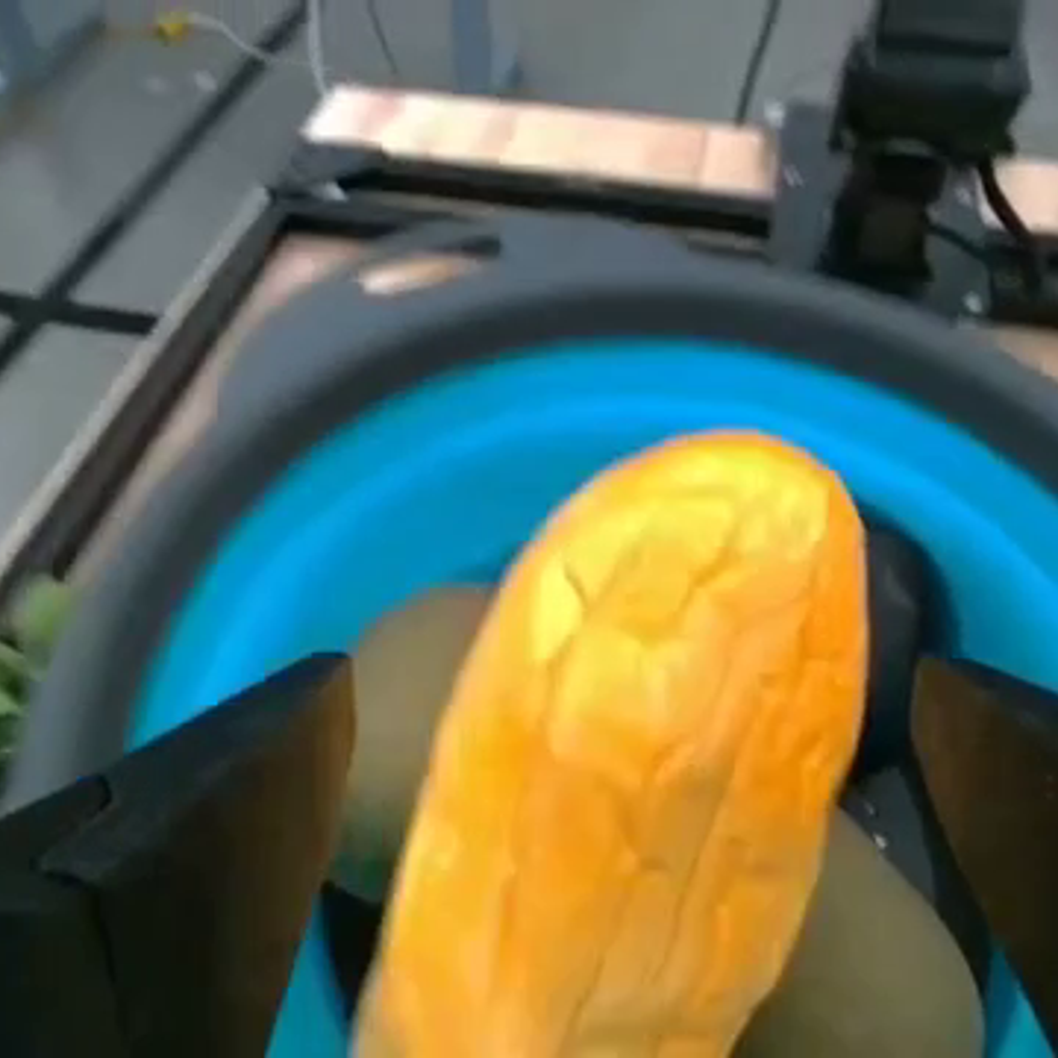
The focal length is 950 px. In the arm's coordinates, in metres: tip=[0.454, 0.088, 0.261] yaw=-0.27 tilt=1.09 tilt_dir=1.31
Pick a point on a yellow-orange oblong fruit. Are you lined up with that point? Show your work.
Yellow-orange oblong fruit: pixel (636, 765)
Going straight down, the gripper lands at: (639, 741)
Gap right in the image ≈ 0.000 m
Gap up in the image ≈ -0.002 m
Image right, in the arm's axes = (cos(yaw), sin(yaw)) = (cos(-0.27), sin(-0.27)) = (0.964, -0.267)
Image up, in the arm's axes = (-sin(yaw), cos(yaw)) = (0.267, 0.964)
Move = gap right × image right + gap up × image up = 0.000 × (0.964, -0.267) + (-0.002) × (0.267, 0.964) = (-0.001, -0.002) m
Goal = tip + move = (0.454, 0.088) + (-0.001, -0.002) = (0.453, 0.086) m
Distance to move = √((-0.001)² + (-0.002)²) = 0.002 m
Lined up (within 0.02 m)? 0.002 < 0.02, so yes
